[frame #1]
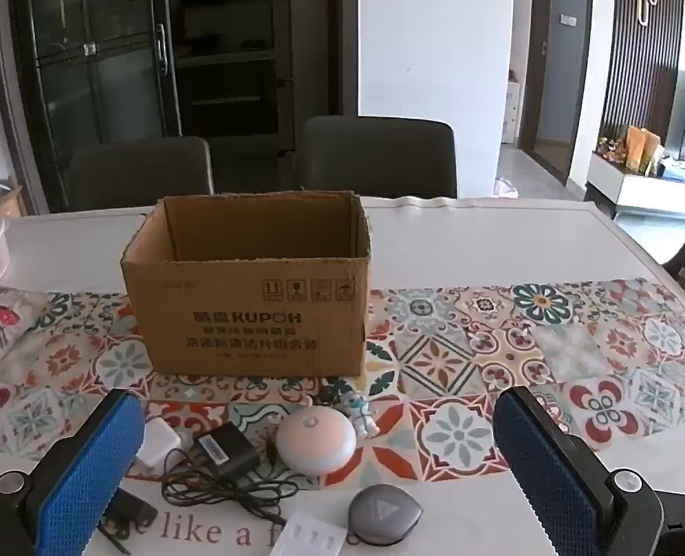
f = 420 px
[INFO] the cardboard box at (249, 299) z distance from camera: 38 centimeters
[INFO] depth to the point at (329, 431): 36 centimeters
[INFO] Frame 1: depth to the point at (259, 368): 43 centimeters
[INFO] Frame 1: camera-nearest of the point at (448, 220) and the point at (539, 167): the point at (448, 220)
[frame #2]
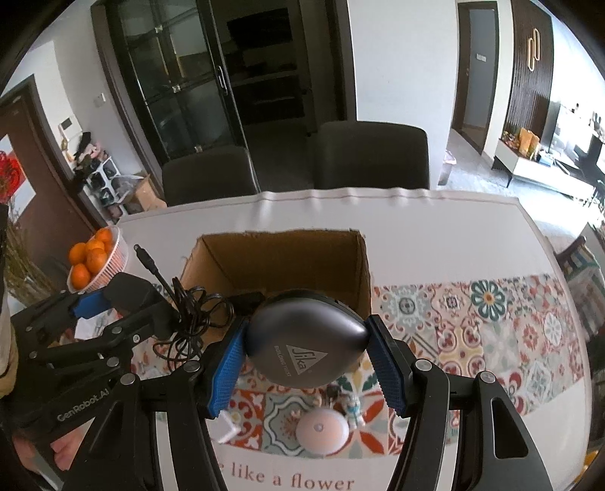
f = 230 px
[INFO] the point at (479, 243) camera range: 43 centimeters
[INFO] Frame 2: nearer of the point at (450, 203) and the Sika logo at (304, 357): the Sika logo at (304, 357)
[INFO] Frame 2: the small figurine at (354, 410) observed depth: 26 centimeters
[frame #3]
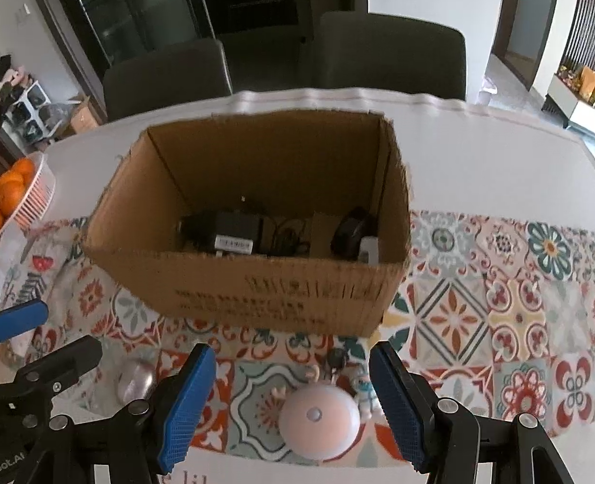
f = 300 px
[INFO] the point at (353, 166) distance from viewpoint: 28 centimeters
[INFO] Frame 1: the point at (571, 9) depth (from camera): 275 centimeters
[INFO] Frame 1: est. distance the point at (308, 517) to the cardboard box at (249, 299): 20 centimeters
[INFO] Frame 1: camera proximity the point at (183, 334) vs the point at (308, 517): the point at (308, 517)
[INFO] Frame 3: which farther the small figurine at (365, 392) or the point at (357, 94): the point at (357, 94)
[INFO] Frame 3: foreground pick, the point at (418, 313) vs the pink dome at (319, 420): the pink dome at (319, 420)
